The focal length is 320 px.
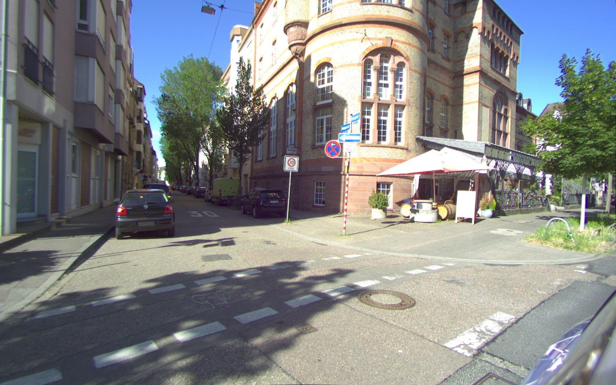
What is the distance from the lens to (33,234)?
28.2 feet

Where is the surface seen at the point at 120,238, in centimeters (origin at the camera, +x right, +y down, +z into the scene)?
(-534, 141, 930)

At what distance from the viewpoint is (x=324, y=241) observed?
31.4 ft

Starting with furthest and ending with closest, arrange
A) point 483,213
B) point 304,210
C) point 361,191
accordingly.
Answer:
point 304,210, point 361,191, point 483,213

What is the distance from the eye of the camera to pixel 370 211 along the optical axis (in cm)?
1799

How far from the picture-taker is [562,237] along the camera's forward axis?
961cm

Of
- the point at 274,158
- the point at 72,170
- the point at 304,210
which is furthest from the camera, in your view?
the point at 274,158

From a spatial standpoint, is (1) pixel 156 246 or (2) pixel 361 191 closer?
(1) pixel 156 246

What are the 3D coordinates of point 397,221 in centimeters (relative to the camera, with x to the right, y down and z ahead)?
(411, 137, 1391)

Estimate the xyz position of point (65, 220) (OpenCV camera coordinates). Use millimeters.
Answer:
(-8510, 1084, 11355)

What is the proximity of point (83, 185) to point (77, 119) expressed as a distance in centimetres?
374

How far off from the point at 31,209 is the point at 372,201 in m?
13.4

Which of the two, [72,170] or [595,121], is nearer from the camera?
[595,121]

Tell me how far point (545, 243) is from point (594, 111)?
208 inches

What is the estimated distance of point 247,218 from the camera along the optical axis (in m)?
16.5

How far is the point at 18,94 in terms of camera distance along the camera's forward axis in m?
8.11

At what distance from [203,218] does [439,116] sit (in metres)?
19.3

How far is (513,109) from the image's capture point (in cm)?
2943

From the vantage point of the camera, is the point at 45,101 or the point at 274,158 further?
the point at 274,158

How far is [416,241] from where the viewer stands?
972 cm

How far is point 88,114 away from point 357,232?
1196 cm

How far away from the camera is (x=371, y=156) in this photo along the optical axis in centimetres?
1810

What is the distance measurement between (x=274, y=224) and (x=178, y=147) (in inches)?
2250
